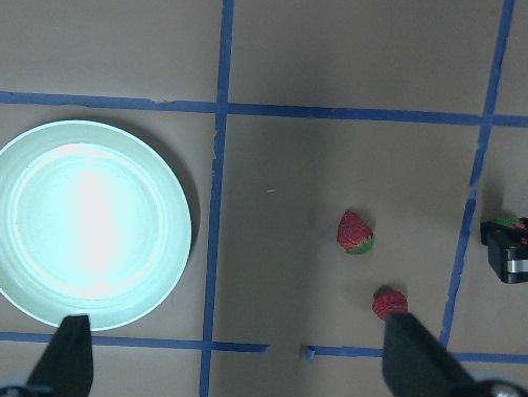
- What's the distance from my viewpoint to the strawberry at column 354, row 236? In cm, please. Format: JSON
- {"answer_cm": 43.7}
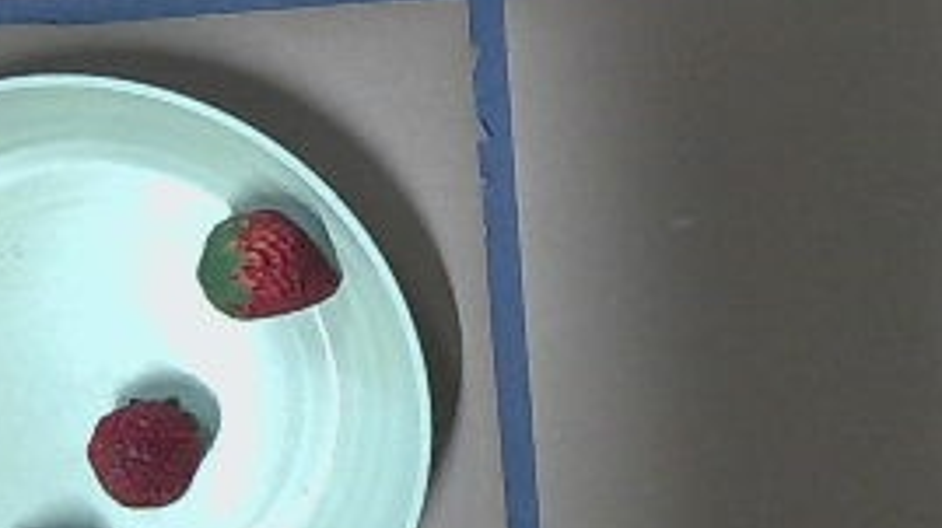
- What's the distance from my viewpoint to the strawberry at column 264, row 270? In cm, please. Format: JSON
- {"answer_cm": 44.0}
